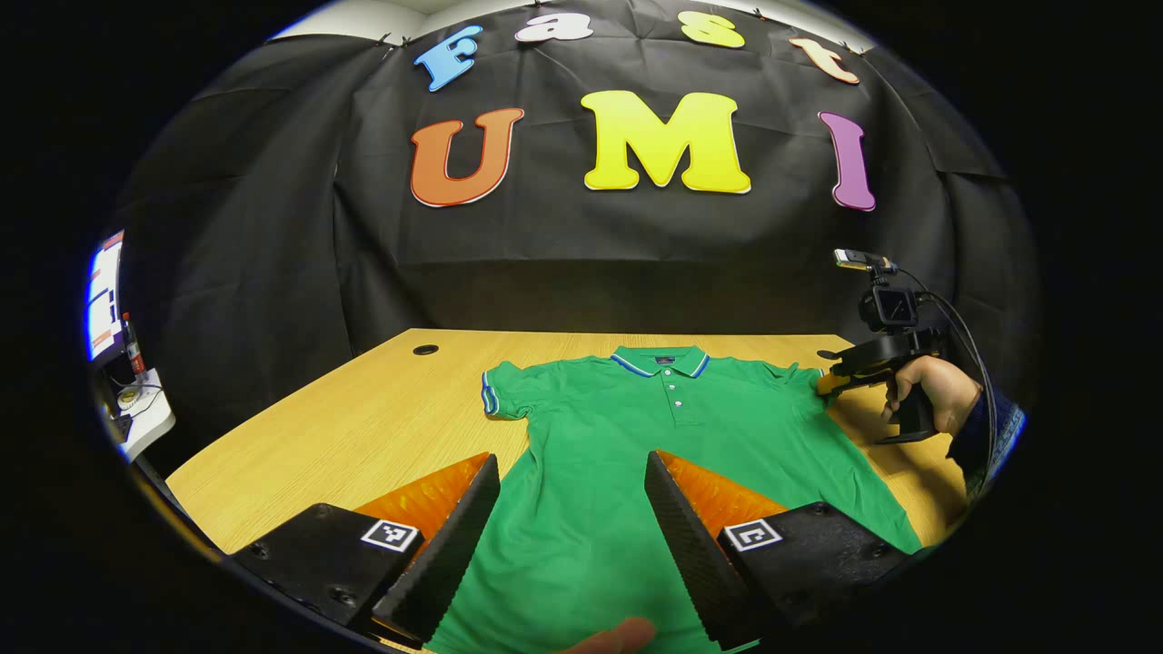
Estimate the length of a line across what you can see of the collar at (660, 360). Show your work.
Real span ≈ 14.4 cm
Edges: (612, 359), (707, 362)
Apparent span = √((707 - 612)² + (362 - 359)²) = 95 px
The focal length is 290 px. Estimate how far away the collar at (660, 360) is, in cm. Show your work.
Distance from the camera = focal length · real span / apparent span = 290 · 14.4 / 95 = 44.0 cm
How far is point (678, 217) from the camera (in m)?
0.487
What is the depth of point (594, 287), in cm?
54.9
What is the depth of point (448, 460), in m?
0.229
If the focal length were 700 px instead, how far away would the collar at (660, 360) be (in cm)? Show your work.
Distance from the camera = focal length · real span / apparent span = 700 · 14.4 / 95 = 106.1 cm
